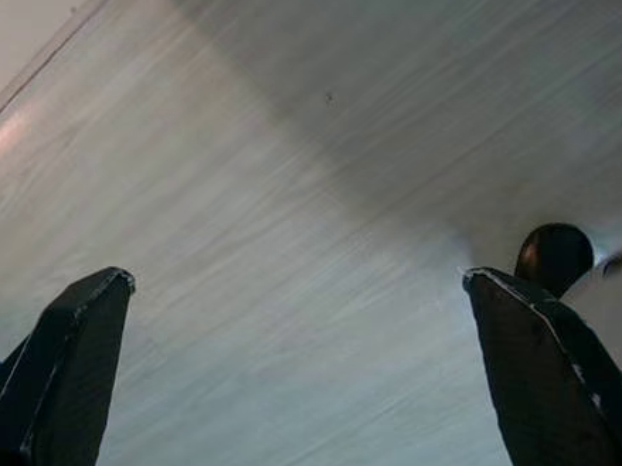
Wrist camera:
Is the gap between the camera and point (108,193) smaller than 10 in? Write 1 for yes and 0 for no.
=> 0
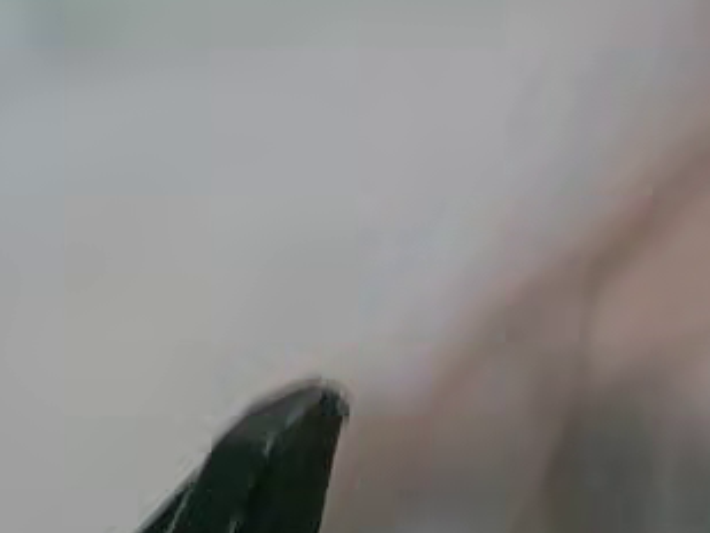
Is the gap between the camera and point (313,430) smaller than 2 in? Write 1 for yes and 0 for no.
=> 0
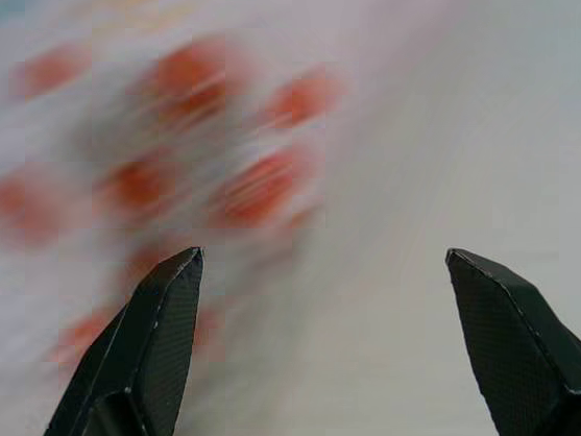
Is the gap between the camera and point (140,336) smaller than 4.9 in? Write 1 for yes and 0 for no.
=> 1
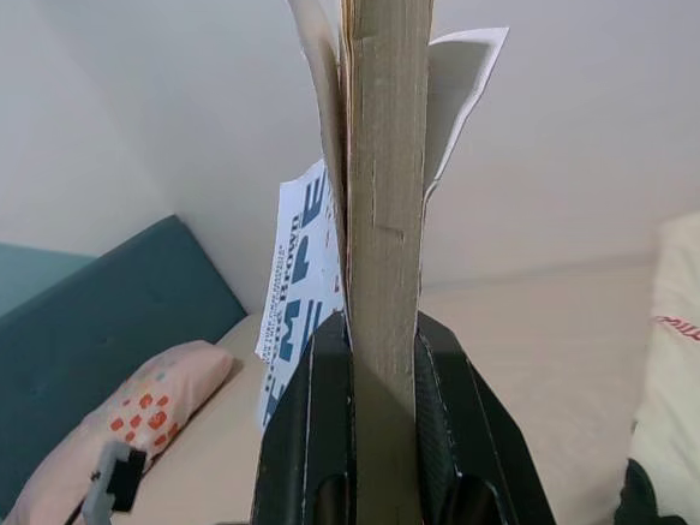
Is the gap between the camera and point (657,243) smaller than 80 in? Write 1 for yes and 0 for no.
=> 1
